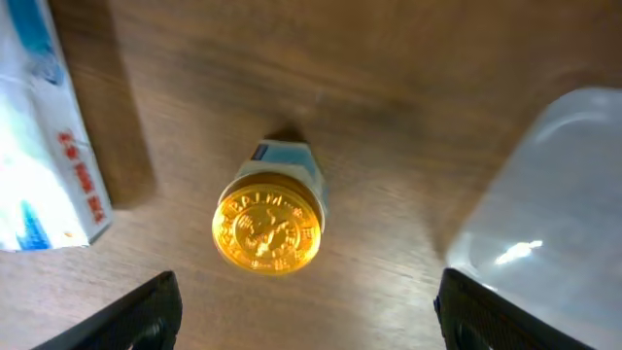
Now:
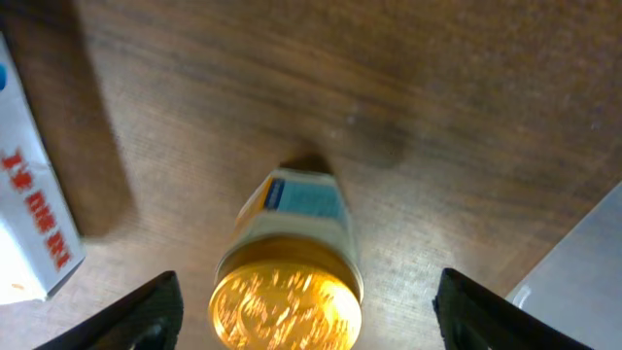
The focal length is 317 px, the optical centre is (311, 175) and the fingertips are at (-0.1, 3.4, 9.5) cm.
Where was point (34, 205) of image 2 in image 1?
[79, 172]
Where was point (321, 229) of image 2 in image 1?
[293, 171]
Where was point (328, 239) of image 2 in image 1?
[297, 177]
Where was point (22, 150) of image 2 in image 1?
[71, 129]
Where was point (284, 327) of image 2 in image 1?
[267, 236]
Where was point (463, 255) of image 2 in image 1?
[415, 206]
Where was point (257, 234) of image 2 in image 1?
[246, 174]
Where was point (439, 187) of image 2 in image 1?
[390, 150]
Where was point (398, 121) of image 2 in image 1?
[354, 99]
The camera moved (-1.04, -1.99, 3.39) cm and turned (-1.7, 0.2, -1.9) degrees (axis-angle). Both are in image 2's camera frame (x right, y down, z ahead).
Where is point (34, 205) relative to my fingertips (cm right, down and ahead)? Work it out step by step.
Same point in image 1: (79, 172)
Lens distortion: small
Corrected for the turn = (79, 172) rotated by (1.7, -0.2, 1.9) degrees = (77, 155)
Shift in y = 155 - 205 = -50 px
Pixels from centre = 155 - 175 = -20 px
Depth = (focal length × move down - pixels from centre × move ahead) / shift = (317 × (-1.99) - (-20) × 3.39) / (-50) = (-630.83 - (-67.8)) / (-50) = -563.03 / (-50) = 11.3 cm
Right of the camera = (x - centre x) × depth / focal length = (34 - 311) × 11.3 / 317 = -9.9 cm
Down from the camera = (y - centre y) × depth / focal length = (205 - 175) × 11.3 / 317 = 1.1 cm
From the fingertips = (right, down, depth) - fingertips = (-9.9, 1.1, 11.3) - (-0.1, 3.4, 9.5) = (-9.8, -2.3, 1.8) cm
If I closed now, would that point be between the fingertips? no
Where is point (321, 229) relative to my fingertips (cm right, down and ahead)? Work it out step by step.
Same point in image 1: (293, 171)
Lens distortion: small
Corrected for the turn = (293, 171) rotated by (1.7, -0.2, 1.9) degrees = (292, 161)
Shift in y = 161 - 229 = -68 px
Pixels from centre = 161 - 175 = -14 px
Depth = (focal length × move down - pixels from centre × move ahead) / shift = (317 × (-1.99) - (-14) × 3.39) / (-68) = (-630.83 - (-47.46)) / (-68) = -583.37 / (-68) = 8.6 cm
Right of the camera = (x - centre x) × depth / focal length = (321 - 311) × 8.6 / 317 = 0.3 cm
Down from the camera = (y - centre y) × depth / focal length = (229 - 175) × 8.6 / 317 = 1.5 cm
From the fingertips = (right, down, depth) - fingertips = (0.3, 1.5, 8.6) - (-0.1, 3.4, 9.5) = (0.4, -1.9, -0.9) cm
If I closed now, would that point be between the fingertips? no
